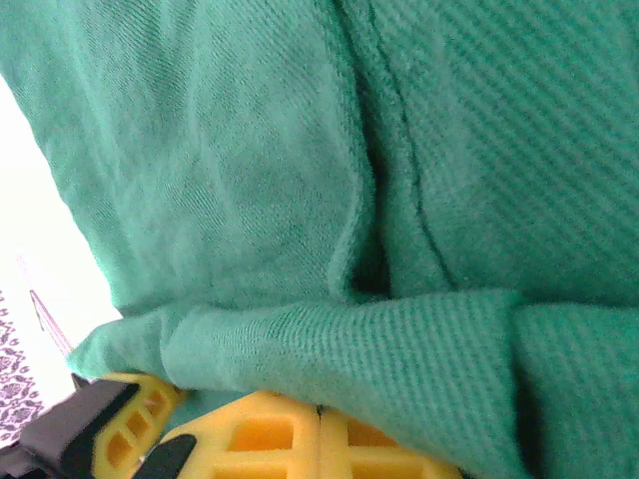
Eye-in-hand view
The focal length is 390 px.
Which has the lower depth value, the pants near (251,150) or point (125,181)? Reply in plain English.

The nearer to the camera, of the pants near (251,150) and point (125,181), is the pants near (251,150).

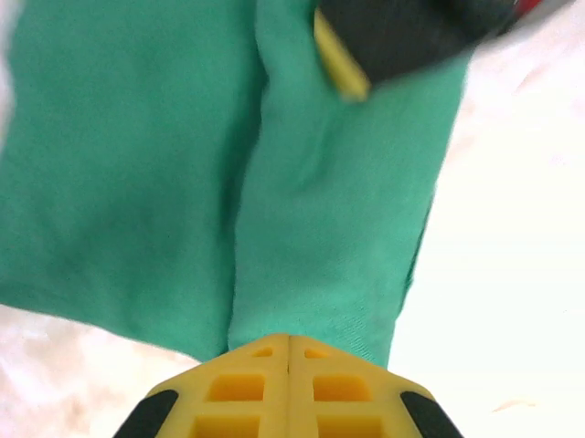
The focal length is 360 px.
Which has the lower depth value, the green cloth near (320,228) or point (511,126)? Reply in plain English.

The nearer to the camera, of the green cloth near (320,228) and point (511,126), is the green cloth near (320,228).

